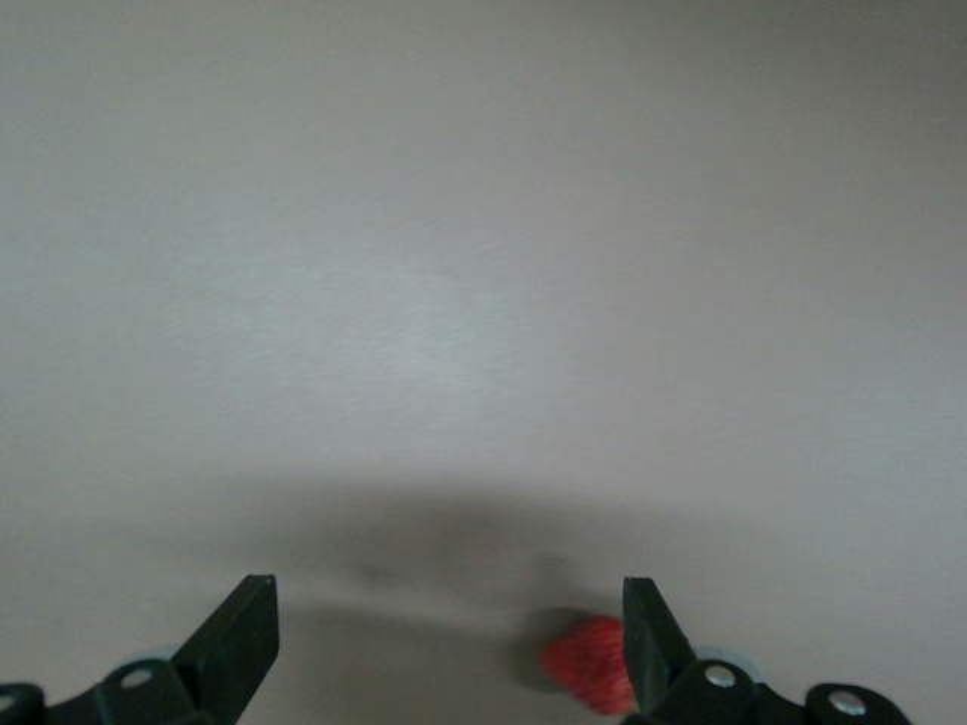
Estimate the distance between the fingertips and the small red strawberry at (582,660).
approx. 6.9 cm
